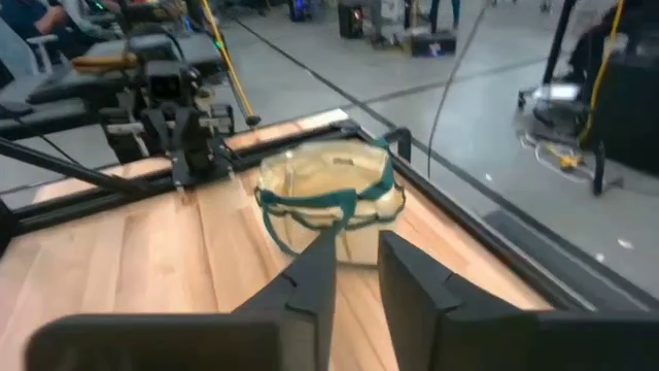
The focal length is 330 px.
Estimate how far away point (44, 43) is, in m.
3.370
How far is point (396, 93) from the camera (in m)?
3.399
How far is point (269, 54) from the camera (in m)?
5.022
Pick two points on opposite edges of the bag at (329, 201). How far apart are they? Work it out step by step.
Physical span: about 18.9 cm
Edges: (256, 199), (403, 203)
Span in the image = sqrt((403 - 256)^2 + (203 - 199)^2) = 147 px
